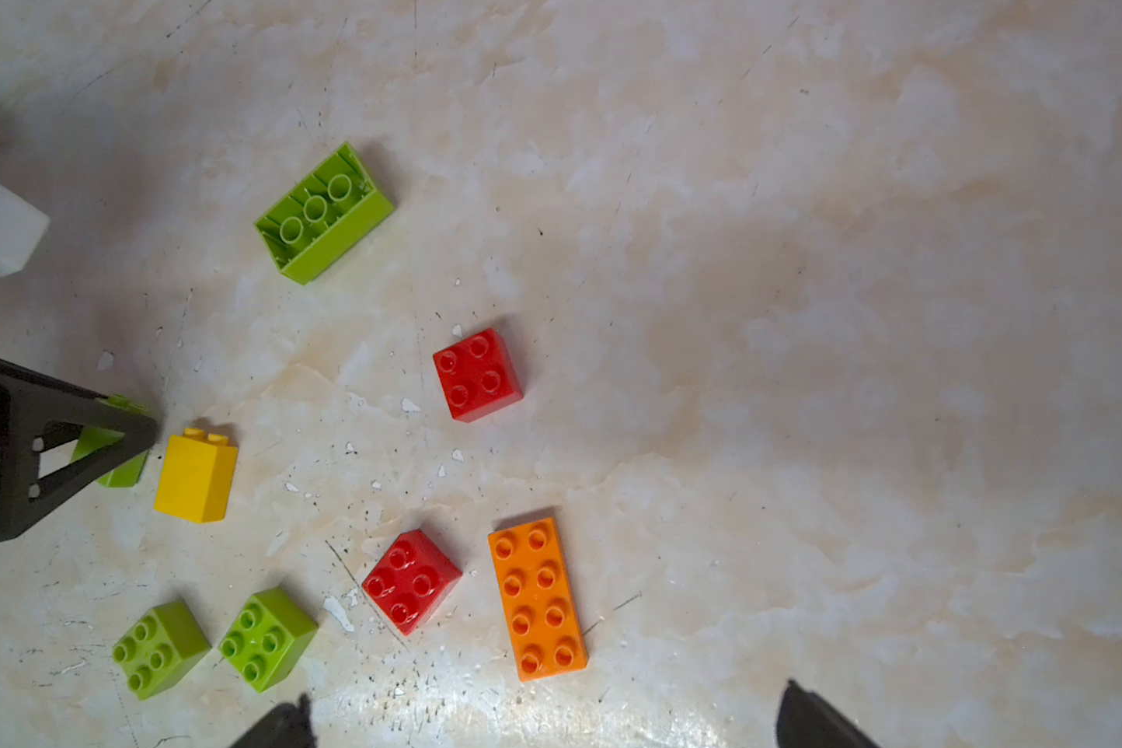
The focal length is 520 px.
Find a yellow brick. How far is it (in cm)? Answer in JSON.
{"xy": [201, 455], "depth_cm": 27.5}
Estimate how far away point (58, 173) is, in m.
0.331
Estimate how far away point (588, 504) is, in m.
0.246
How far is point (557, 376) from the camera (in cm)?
25.4
